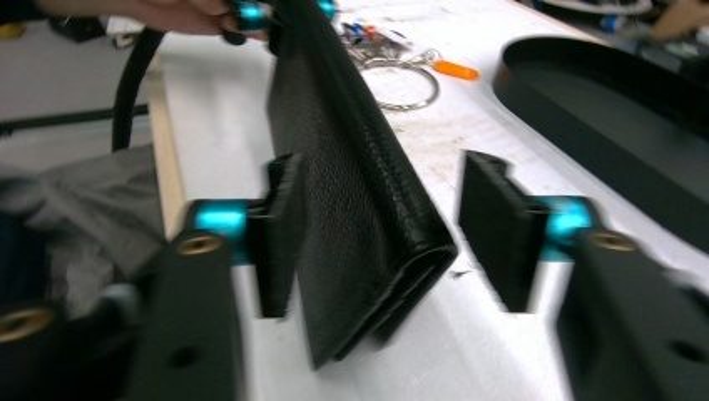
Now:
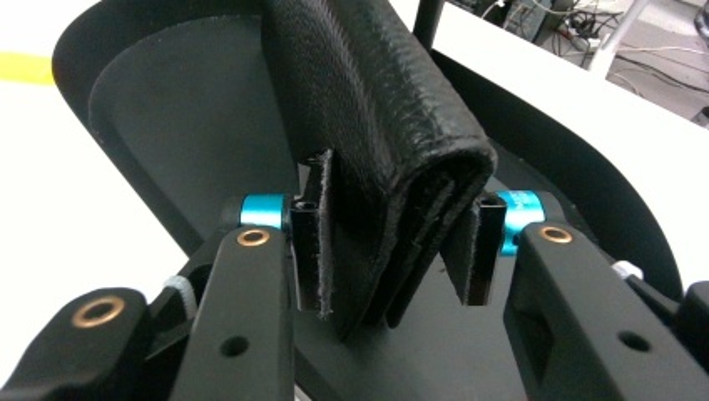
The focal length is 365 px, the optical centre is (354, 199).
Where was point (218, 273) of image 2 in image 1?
on the gripper
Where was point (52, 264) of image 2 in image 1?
[514, 152]
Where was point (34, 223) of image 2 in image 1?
[496, 134]
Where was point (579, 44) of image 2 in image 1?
out of view
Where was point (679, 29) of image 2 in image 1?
out of view
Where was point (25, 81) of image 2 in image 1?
[456, 77]
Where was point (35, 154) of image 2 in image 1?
[480, 108]
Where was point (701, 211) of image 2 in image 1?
out of view
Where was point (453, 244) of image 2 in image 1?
on the gripper
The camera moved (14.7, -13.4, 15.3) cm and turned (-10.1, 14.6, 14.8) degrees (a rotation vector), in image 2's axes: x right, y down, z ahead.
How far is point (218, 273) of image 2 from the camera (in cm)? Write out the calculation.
Same point in image 1: it moves with the camera, so can't triangulate
Depth ~ 6.4 cm
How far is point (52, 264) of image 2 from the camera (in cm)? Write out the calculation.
Same point in image 1: (514, 152)
Lens distortion: small
Without the rotation = (514, 152) rotated by (10.1, -14.6, -14.8) degrees = (393, 63)
Parallax in x = 393 - 52 = 341 px
Pixels from centre = 393 - 354 = 39 px
Depth = (focal length * move right - pixels from centre * move ahead) / parallax = (365 * 14.7 - 39 * 15.3) / 341 = (5365.5 - 596.7) / 341 = 4768.8 / 341 = 14.0 cm
